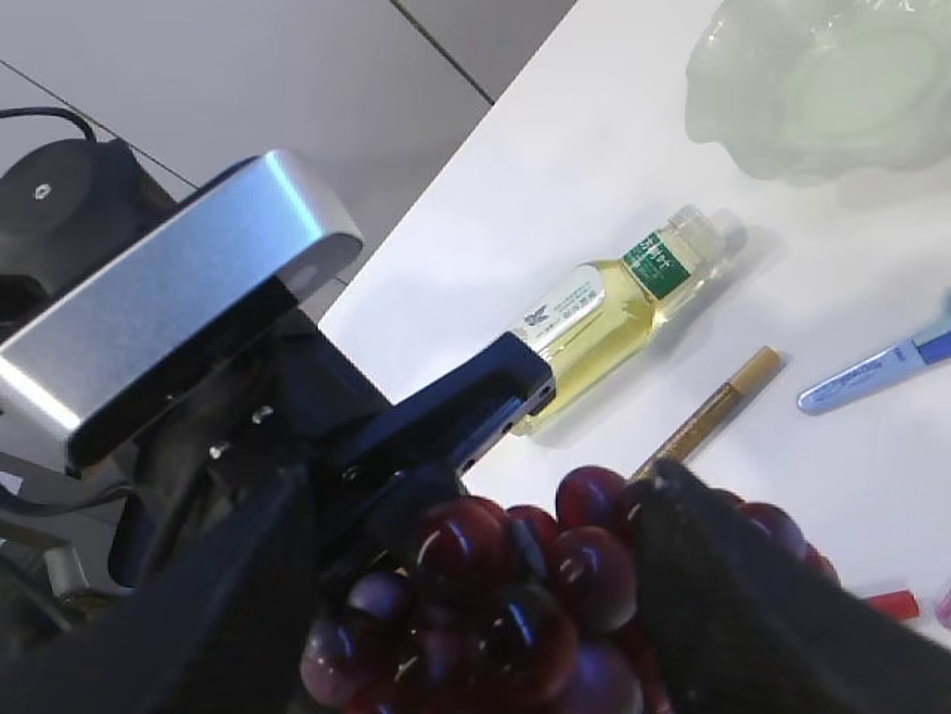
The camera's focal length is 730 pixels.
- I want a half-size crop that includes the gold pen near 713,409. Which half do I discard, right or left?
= left
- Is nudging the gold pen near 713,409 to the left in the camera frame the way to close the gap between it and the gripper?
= yes
